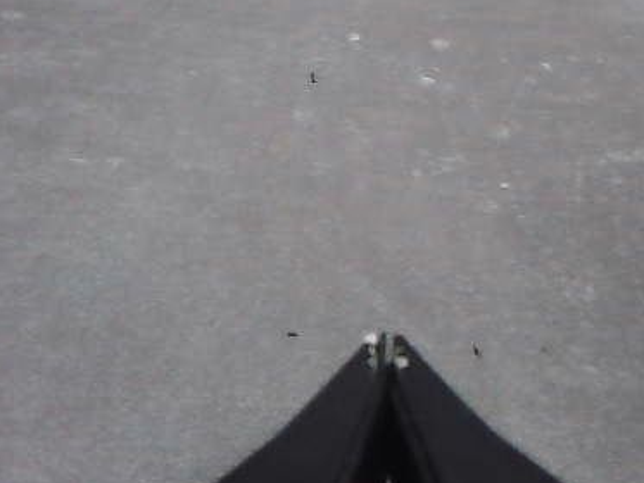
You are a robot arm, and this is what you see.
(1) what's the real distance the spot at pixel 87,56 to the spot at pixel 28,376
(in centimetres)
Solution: 28.6 centimetres
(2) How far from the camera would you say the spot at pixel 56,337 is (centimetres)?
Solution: 30.7 centimetres
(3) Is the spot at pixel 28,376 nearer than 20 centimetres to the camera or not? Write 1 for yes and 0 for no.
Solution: 0
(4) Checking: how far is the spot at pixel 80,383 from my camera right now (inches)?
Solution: 11.4 inches
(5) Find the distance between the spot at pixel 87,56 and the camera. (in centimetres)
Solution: 51.7 centimetres
